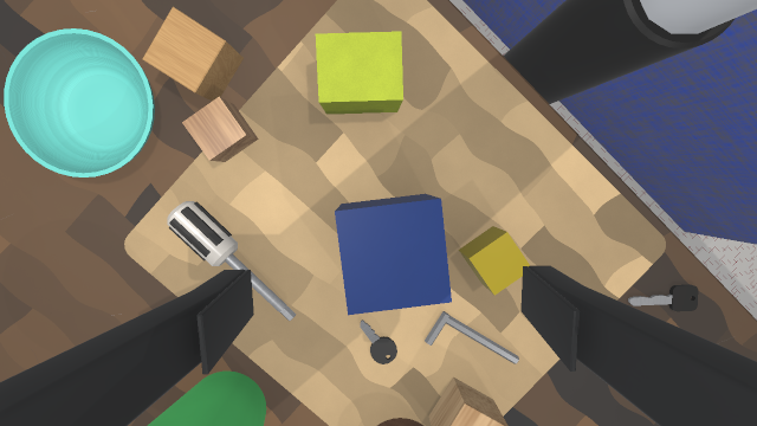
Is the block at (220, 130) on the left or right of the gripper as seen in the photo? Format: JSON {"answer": "left"}
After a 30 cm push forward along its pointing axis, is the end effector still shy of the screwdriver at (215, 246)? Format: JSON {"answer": false}
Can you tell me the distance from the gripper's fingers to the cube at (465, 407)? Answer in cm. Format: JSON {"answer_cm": 18.0}
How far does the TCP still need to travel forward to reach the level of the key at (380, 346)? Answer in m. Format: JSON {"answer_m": 0.147}
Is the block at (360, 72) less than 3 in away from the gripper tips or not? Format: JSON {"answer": false}
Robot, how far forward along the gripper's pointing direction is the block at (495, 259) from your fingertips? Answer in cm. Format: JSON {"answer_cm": 12.7}
